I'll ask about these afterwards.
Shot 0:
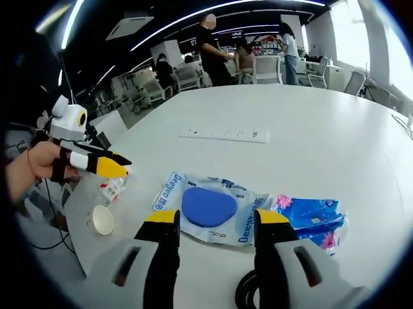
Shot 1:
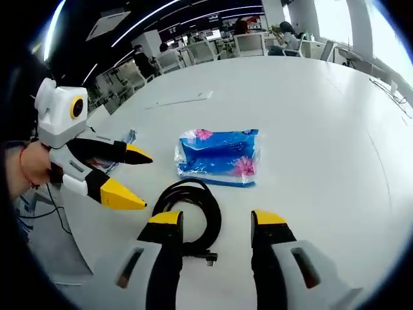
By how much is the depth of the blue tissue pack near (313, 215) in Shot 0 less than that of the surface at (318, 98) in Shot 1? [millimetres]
116
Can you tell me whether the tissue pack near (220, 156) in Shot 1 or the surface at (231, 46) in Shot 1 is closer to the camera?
tissue pack near (220, 156) in Shot 1
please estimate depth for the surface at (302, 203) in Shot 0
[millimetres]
187
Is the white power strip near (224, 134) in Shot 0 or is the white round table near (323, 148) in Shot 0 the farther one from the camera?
white power strip
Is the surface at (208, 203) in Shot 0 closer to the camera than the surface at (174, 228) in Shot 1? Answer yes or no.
no
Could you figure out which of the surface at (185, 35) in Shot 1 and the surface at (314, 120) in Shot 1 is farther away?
surface at (185, 35) in Shot 1
